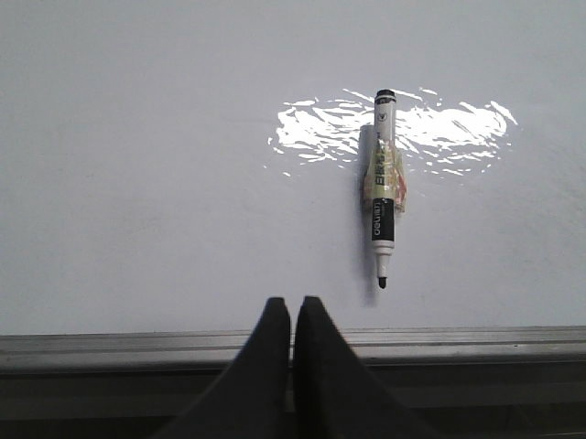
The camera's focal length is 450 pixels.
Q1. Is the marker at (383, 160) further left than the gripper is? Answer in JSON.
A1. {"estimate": false}

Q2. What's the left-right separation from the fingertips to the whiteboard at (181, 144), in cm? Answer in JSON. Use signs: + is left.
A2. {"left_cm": 8}

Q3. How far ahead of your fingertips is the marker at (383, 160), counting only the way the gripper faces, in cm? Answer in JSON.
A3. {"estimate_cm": 20}

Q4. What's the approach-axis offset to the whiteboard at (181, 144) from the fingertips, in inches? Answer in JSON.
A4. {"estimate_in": 9}

